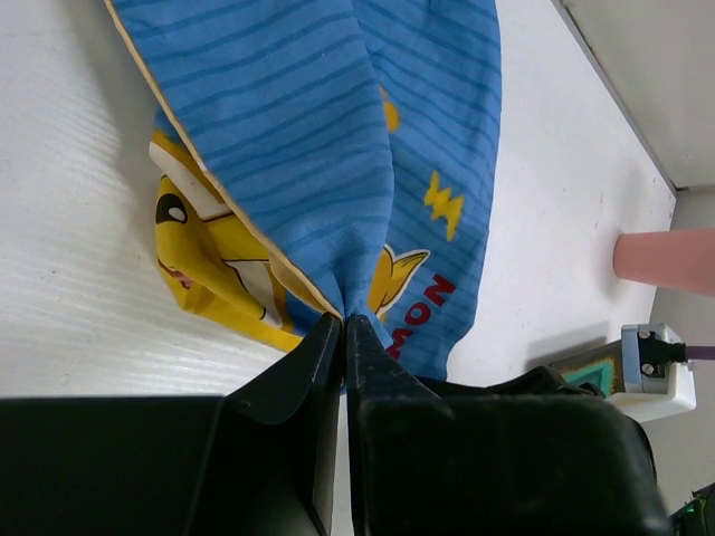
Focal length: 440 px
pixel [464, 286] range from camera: 13 in.
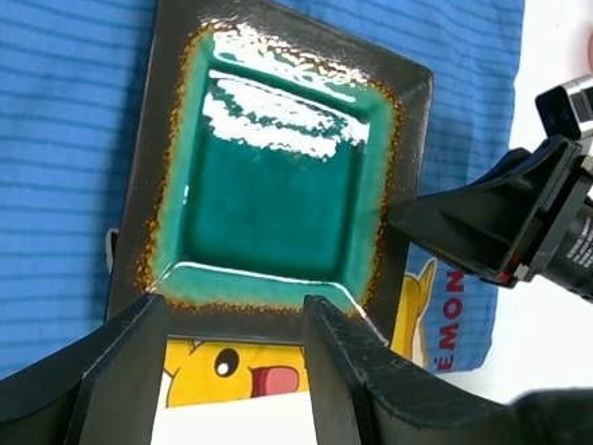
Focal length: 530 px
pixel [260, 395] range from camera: 14 in.
